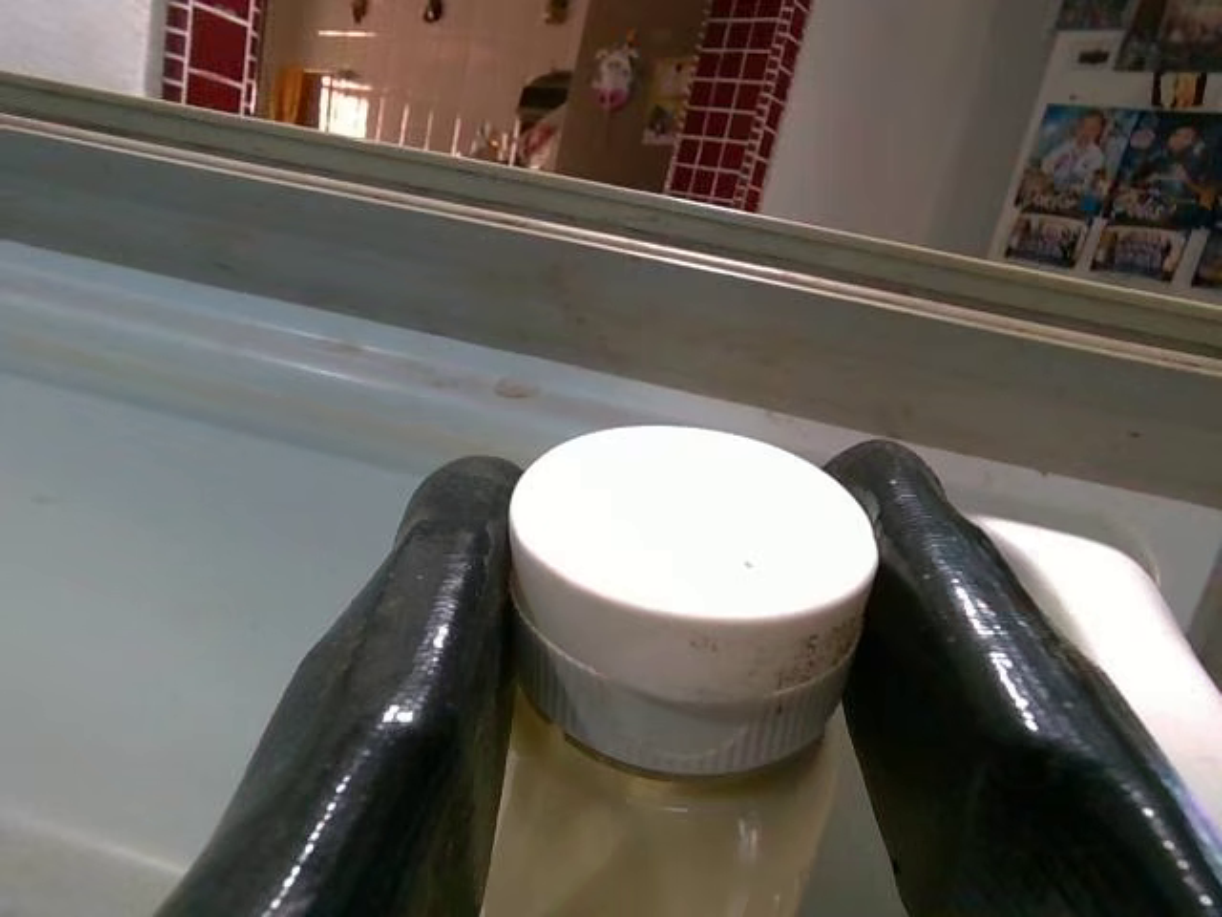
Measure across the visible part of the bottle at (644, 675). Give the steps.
Real span ≈ 3.1 cm
Endpoints: (519, 667), (841, 688)
Span in pixels = √((841 − 519)² + (688 − 667)²) = 323 px
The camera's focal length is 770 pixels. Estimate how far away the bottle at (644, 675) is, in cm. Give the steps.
Depth = focal length × real span ÷ span in pixels = 770 × 3.1 ÷ 323 = 7.4 cm
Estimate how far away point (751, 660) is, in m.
0.066
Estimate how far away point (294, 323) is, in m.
0.154
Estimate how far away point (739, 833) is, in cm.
7.7
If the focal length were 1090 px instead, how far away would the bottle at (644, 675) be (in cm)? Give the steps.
Depth = focal length × real span ÷ span in pixels = 1090 × 3.1 ÷ 323 = 10.5 cm
